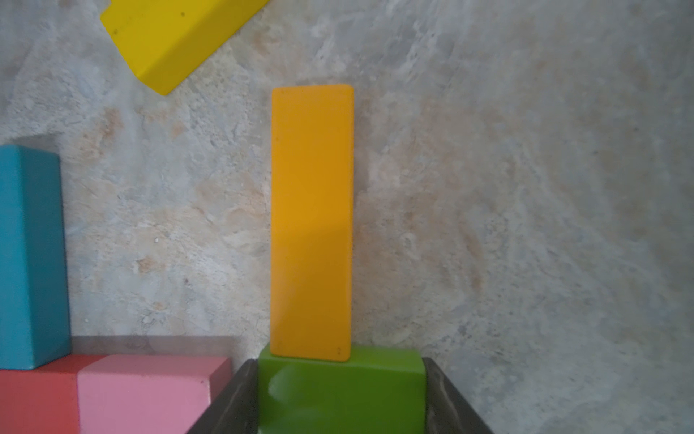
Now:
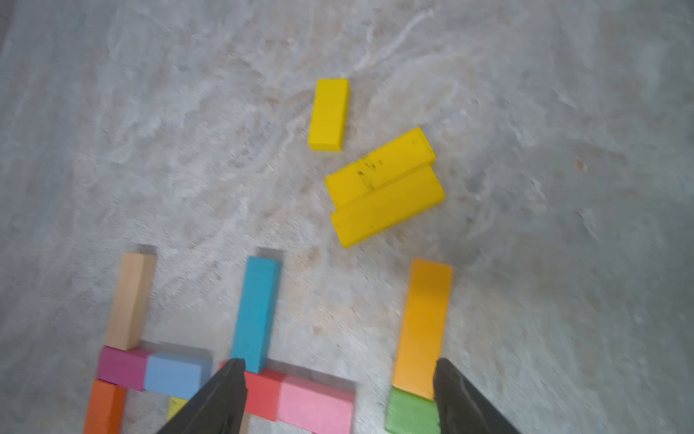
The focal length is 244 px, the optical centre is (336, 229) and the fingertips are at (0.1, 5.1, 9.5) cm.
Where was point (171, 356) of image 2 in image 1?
out of view
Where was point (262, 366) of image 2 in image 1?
[50, 353]
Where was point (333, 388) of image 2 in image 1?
[188, 357]
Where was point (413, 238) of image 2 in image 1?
[285, 40]
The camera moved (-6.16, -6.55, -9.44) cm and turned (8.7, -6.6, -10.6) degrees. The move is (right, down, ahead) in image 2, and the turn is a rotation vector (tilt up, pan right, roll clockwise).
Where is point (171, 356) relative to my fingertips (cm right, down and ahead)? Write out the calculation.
Same point in image 1: out of view, so can't triangulate
Estimated depth ≈ 23.6 cm
Right of the camera ≈ -16.0 cm
Down from the camera ≈ 11.4 cm
Offset = (right, down, depth) − fingertips = (-16.0, 11.4, 23.6) − (0.1, 5.1, 9.5) = (-16.1, 6.3, 14.1) cm
Is that point where the fingertips would close? no
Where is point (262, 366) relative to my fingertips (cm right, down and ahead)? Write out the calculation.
Same point in image 1: (50, 353)
Lens distortion: small
With the camera's turn undone = (50, 353) rotated by (-8.7, 6.6, 10.6) degrees = (73, 333)
Disparity in x = 73 − 262 = -189 px
Pixels from centre = 73 − 336 = -263 px
Depth = (focal length × move right − pixels from centre × move ahead) ÷ disparity = (244 × (-6.16) − (-263) × (-9.44)) ÷ (-189) = (-1503.04 − 2482.72) ÷ (-189) = -3985.76 ÷ (-189) = 21.1 cm
Right of the camera ≈ -6.4 cm
Down from the camera ≈ 11.0 cm
Offset = (right, down, depth) − fingertips = (-6.4, 11.0, 21.1) − (0.1, 5.1, 9.5) = (-6.5, 5.9, 11.6) cm
Is that point where the fingertips would close? no
